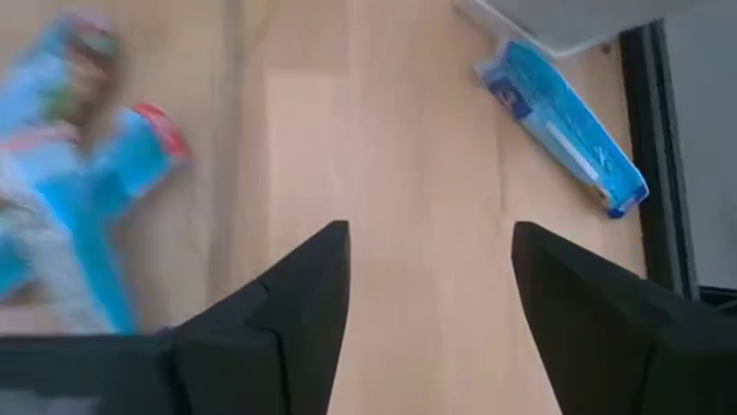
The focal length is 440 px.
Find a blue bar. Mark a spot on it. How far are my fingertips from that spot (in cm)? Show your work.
Where the fingertips would meet: pixel (428, 250), depth ≈ 10.9 cm
Blue bar: pixel (561, 124), depth ≈ 26.6 cm
Ahead = object depth − fingertip depth = 26.6 − 10.9 = 15.7 cm
Right of the fingertips ≈ 9.5 cm
Down from the fingertips ≈ -4.8 cm
Straight-line distance = √(ahead² + right² + down²) = √(15.7² + 9.5² + (-4.8)²) = 19.0 cm
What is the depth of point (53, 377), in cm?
3.4
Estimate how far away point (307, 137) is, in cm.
25.7
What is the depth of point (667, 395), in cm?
5.4
